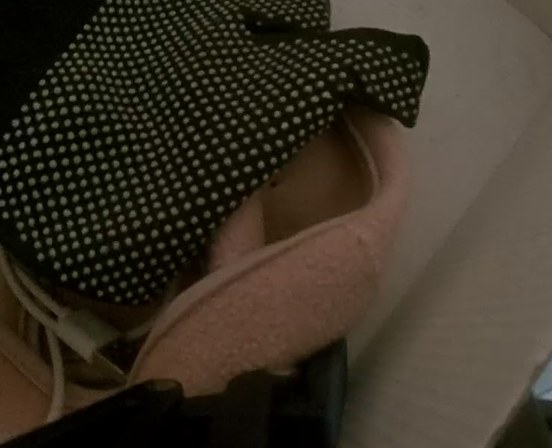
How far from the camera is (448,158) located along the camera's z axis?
0.659 ft

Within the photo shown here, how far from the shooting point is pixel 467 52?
0.211 meters

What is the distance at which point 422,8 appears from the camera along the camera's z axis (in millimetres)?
214

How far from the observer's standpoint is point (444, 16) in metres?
0.214
